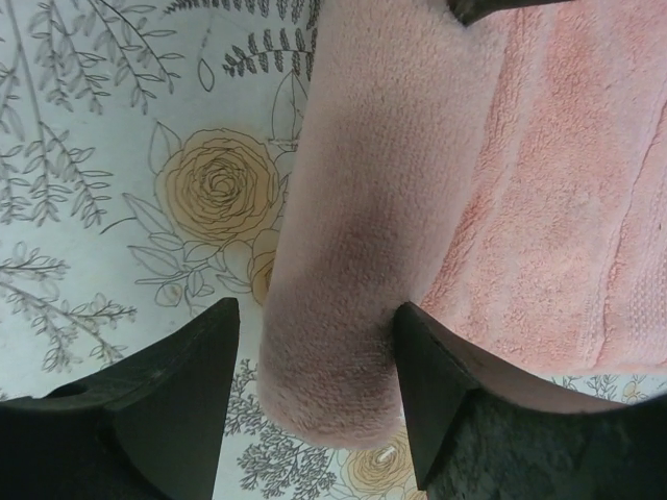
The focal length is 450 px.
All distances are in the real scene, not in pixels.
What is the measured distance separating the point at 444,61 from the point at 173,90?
0.265ft

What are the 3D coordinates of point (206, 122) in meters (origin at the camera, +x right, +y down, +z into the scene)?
(-0.041, -0.041, 0.144)

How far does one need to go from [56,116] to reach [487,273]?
0.519 feet

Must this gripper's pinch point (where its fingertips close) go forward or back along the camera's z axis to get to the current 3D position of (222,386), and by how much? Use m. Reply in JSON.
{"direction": "back", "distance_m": 0.025}

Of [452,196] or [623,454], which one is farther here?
[452,196]

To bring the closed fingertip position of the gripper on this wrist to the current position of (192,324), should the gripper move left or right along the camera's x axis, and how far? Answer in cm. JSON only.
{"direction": "left", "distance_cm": 3.1}

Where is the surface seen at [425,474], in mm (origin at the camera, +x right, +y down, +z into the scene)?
(21, 52, 104)

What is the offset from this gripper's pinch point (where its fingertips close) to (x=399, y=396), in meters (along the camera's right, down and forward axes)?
(0.028, 0.029, 0.001)

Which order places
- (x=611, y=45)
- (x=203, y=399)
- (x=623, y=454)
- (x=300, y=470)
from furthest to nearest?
1. (x=300, y=470)
2. (x=611, y=45)
3. (x=203, y=399)
4. (x=623, y=454)

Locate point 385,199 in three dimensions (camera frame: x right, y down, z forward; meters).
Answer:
(0.015, -0.015, 0.132)

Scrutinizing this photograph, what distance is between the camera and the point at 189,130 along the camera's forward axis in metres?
0.143

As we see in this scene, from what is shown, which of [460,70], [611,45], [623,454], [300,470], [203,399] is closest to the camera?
[623,454]

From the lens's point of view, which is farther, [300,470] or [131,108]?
[300,470]

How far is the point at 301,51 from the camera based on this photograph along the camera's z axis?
14.8 centimetres

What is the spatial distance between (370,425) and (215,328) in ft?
0.212

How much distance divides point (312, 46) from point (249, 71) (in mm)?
23

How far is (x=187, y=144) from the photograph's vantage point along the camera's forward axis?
14.4 centimetres

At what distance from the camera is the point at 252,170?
0.153m

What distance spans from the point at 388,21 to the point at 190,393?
4.15 inches

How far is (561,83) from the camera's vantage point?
0.166 m

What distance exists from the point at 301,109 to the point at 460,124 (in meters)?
0.053

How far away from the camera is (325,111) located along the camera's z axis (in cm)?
13.1

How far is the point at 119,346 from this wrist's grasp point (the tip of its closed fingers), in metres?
0.070

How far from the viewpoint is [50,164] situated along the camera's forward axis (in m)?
0.131

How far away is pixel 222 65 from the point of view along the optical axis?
0.141 meters

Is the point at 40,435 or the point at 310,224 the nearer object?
the point at 40,435

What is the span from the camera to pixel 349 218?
13.2cm
